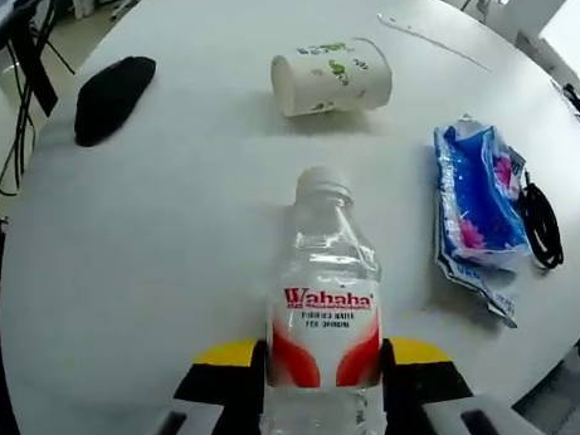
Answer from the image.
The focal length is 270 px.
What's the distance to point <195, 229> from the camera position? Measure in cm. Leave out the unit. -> 16.3
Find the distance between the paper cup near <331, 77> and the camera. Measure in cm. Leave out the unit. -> 17.5
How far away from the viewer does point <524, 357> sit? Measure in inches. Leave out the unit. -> 6.0
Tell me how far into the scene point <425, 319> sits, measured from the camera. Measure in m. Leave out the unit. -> 0.159
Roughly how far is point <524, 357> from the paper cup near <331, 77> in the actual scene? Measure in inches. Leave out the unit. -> 12.1
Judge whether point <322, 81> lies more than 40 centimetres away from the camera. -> Nope.
